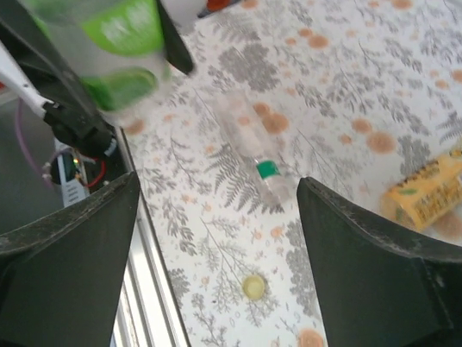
Q: From the viewpoint of someone looking out from the camera, is the amber-yellow bottle @ x=440, y=179 on their left or right?
A: right
Q: Between the claim that the pale yellowish cap @ x=253, y=285 is further left than the amber-yellow bottle @ x=440, y=179 and the claim that the amber-yellow bottle @ x=440, y=179 is further left than the pale yellowish cap @ x=253, y=285, which is correct, the second claim or the first claim?
A: the first claim
Q: Scanning this photo from top to bottom, which do you reach first, the pale yellowish cap @ x=253, y=285 or the green cap @ x=267, y=168?
A: the green cap
